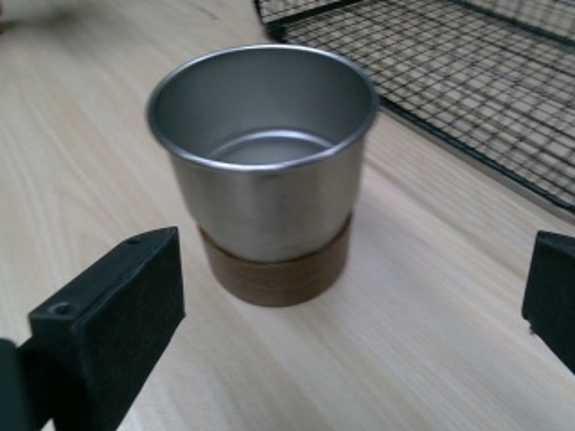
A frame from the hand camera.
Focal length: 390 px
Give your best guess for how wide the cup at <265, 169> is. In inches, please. 2.7 in.
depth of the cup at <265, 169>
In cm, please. 11.1 cm.
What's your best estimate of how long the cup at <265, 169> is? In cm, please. 10.7 cm.
